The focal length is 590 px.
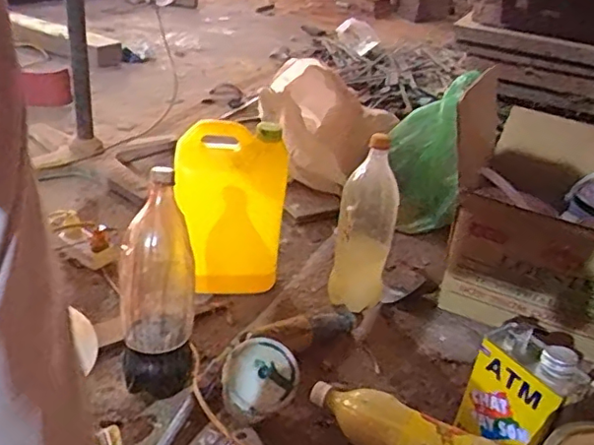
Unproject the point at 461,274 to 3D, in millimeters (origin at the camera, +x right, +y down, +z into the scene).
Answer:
(286, 90, 1010)

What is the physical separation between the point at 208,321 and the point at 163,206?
26.4 cm

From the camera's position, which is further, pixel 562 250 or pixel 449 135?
pixel 449 135

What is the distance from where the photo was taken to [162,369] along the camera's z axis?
799 millimetres

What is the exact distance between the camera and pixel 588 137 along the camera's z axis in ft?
4.786

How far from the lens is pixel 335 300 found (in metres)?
1.045

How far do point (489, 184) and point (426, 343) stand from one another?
11.19 inches

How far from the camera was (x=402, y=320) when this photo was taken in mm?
1019

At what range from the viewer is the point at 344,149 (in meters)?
1.380

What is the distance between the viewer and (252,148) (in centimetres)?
95.6

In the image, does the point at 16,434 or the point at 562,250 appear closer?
the point at 16,434

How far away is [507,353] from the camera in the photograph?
0.714 metres

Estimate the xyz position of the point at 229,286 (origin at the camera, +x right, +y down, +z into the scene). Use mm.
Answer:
(-118, 112, 1028)

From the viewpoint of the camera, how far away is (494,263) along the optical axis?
0.973m

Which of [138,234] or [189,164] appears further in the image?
[189,164]

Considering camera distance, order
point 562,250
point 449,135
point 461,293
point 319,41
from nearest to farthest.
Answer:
point 562,250
point 461,293
point 449,135
point 319,41

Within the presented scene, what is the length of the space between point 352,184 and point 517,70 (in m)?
1.484

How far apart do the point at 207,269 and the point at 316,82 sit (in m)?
0.591

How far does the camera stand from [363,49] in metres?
2.580

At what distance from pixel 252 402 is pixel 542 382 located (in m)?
0.337

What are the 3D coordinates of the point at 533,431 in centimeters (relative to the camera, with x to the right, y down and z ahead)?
(28.2, 25.0, 68.9)

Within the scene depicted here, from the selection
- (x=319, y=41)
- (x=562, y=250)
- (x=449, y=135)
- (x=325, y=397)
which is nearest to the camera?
(x=325, y=397)

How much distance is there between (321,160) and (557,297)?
1.977 ft
